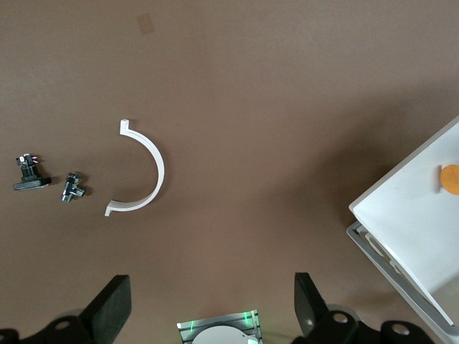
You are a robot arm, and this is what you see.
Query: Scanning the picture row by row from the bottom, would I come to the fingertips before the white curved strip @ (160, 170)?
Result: yes
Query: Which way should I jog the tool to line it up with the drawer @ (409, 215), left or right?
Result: right
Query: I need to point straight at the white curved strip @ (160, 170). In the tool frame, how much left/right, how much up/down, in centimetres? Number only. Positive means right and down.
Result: (-13, -4)
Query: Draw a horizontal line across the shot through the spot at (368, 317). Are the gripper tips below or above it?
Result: above
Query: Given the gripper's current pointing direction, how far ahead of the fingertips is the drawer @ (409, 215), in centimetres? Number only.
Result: 27
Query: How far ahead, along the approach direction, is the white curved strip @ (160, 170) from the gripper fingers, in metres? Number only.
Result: 0.37
